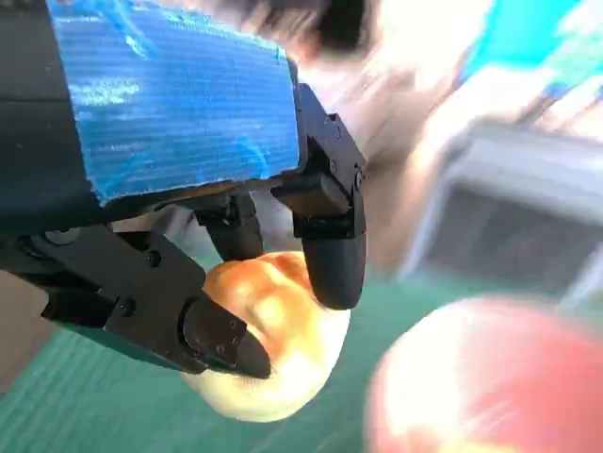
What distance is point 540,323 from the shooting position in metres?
0.244

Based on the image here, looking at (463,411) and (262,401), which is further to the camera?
(463,411)

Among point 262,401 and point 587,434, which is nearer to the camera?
point 262,401

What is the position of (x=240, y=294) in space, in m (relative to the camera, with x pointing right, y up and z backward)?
(-0.021, -0.023, -0.131)

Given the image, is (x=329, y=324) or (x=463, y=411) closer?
(x=329, y=324)

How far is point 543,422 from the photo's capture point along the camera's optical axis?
0.240m

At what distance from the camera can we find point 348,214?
12.6 centimetres

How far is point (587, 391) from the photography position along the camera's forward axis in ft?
0.756

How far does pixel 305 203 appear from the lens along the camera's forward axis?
0.115 meters

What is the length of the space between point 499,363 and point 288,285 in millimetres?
189

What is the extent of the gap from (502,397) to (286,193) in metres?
0.234

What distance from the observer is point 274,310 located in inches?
5.20

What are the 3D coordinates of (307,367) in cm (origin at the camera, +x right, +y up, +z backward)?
(0.3, -4.9, -13.1)

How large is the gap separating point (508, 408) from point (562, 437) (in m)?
0.032

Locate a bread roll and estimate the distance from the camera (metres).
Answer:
[272, 348], 0.127 metres

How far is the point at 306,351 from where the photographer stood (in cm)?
13.2

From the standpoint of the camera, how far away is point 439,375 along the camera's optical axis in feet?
0.769

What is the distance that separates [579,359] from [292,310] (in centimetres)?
21.5
